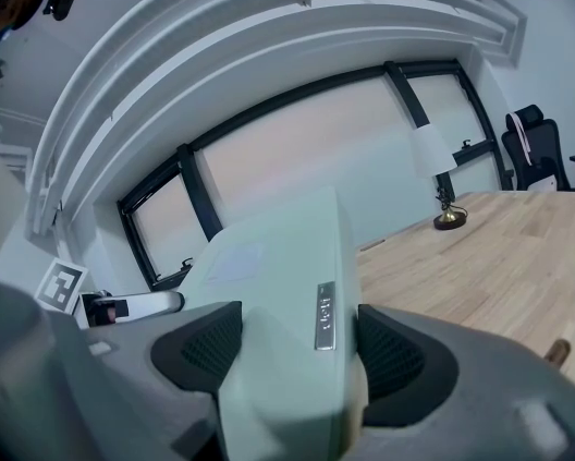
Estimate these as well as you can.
Query: From the camera, how far is point x=404, y=132?
Result: 88.9 cm
Query: dist point x=232, y=361 to point x=158, y=222?
Result: 158.4 cm
Query: Does the camera see point x=374, y=223 at a greater distance than point x=172, y=205? True or false?
Result: False
Query: Report the depth value at point x=442, y=275.
Result: 29.5 cm
Query: Guess how far point x=242, y=183 is from the lens.
Result: 109.5 cm
Query: Between point x=232, y=361 and point x=158, y=222, which is at greater depth?
Result: Point x=158, y=222
